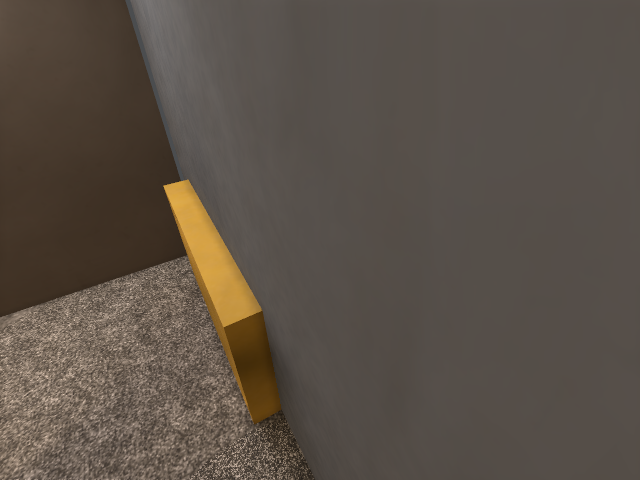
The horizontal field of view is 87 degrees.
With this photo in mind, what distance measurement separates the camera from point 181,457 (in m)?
1.465

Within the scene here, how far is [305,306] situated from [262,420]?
1.160 m

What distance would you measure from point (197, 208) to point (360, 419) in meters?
1.392

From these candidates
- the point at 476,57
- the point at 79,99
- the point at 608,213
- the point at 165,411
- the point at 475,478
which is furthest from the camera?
the point at 79,99

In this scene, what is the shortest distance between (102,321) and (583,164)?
96.80 inches

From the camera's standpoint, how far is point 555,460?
0.820ft

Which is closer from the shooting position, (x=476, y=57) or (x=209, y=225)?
(x=476, y=57)

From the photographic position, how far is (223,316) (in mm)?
1160

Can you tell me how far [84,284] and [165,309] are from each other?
0.643 meters

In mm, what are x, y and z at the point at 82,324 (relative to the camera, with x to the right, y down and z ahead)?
(-1449, 515, 2052)

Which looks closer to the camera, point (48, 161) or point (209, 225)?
point (209, 225)

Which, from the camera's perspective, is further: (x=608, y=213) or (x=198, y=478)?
(x=198, y=478)

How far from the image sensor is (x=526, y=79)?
7.18 inches

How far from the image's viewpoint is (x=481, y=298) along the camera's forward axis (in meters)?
0.262

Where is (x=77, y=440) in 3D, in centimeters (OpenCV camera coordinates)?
(-110.2, 91.1, 152.9)

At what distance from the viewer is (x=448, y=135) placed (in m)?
0.240

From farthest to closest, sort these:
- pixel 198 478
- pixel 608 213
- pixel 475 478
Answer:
pixel 198 478, pixel 475 478, pixel 608 213

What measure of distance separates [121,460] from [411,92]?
1.861 meters

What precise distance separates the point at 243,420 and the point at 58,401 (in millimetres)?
948

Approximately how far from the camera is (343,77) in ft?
1.070

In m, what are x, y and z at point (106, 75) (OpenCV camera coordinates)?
(-1.108, -0.854, 1.746)

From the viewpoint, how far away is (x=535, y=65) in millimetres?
176

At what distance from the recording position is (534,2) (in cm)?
16.8
